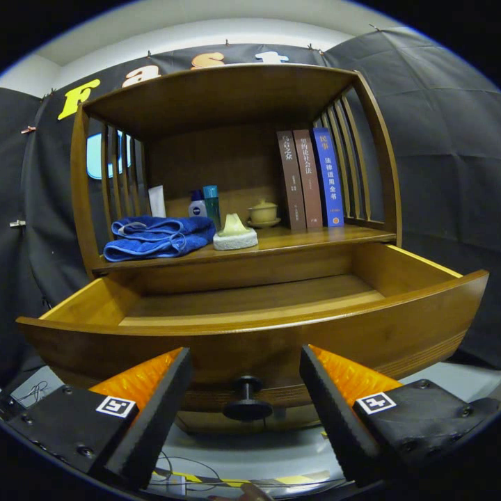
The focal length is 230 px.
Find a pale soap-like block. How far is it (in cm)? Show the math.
Position in the image: (234, 229)
Edges: (218, 232), (255, 232)
Span in pixels = 255 - 218 = 37 px
Real span ~ 6.1 cm
Distance = focal length * real span / span in pixels = 230 * 6.1 / 37 = 37.9 cm
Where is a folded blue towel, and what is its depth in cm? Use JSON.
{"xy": [157, 237], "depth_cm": 37.7}
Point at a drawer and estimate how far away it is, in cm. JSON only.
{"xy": [255, 326], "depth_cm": 14.4}
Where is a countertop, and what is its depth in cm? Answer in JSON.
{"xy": [324, 239], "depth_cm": 36.0}
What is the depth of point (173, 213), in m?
0.67
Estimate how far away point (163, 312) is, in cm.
40.6
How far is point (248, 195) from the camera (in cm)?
65.2
